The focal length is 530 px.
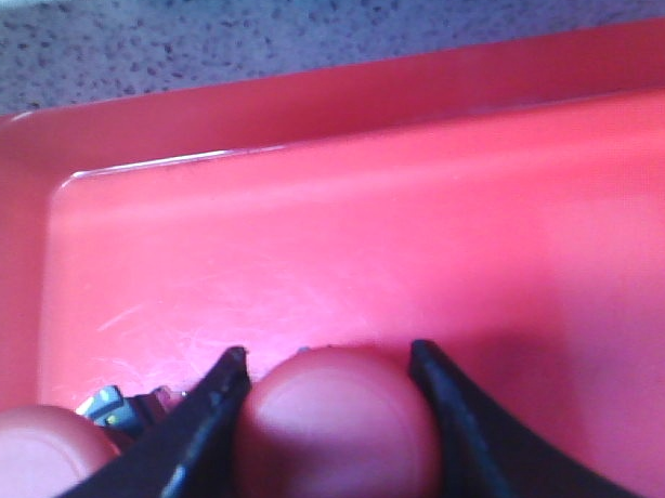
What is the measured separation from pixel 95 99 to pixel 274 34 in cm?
5.4

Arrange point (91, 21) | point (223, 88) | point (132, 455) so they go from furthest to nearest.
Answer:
point (223, 88)
point (91, 21)
point (132, 455)

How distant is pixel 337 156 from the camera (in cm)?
19.1

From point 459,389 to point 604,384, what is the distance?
0.312 feet

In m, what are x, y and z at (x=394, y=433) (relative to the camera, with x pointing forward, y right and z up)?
(0.087, 0.010, -0.030)

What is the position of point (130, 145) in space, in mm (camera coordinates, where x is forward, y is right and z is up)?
(188, -71, 37)

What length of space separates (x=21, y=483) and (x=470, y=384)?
8.2 centimetres

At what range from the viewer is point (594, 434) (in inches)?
6.30

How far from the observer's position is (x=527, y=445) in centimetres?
7.6

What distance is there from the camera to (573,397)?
163 mm

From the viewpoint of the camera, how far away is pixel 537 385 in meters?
0.165

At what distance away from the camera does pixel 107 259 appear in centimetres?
19.1

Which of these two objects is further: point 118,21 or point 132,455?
point 118,21

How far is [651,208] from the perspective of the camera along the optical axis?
175 millimetres

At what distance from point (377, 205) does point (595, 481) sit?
12.8cm

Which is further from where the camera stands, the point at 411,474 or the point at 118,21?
the point at 118,21

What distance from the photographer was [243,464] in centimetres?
8.7

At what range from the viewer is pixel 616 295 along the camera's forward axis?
169 mm

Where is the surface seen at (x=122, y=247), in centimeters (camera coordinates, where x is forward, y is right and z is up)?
(19.2, -7.5, 0.1)

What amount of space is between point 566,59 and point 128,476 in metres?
0.161

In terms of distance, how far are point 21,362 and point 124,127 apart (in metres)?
0.085

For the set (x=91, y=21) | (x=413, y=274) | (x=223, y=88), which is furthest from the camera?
(x=413, y=274)

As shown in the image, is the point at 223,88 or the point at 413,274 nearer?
the point at 223,88
